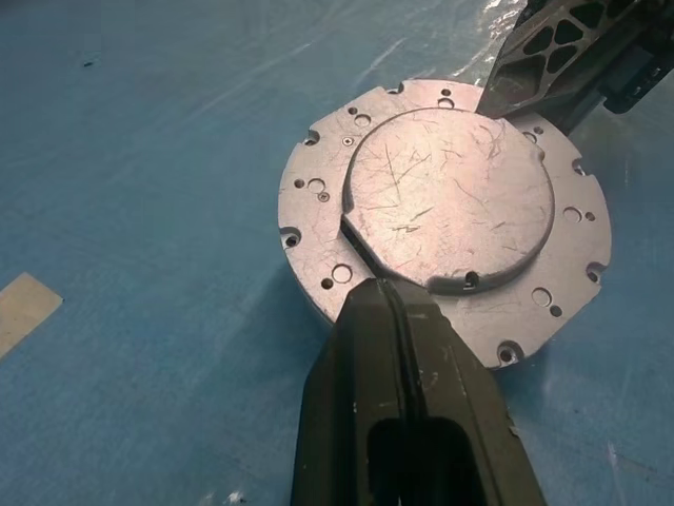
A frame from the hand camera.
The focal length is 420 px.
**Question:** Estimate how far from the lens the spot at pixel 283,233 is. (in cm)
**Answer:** Roughly 11.5 centimeters

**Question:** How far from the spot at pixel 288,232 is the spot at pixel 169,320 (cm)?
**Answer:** Roughly 5.9 centimeters

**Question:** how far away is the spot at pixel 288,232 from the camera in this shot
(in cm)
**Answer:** Roughly 11.5 centimeters

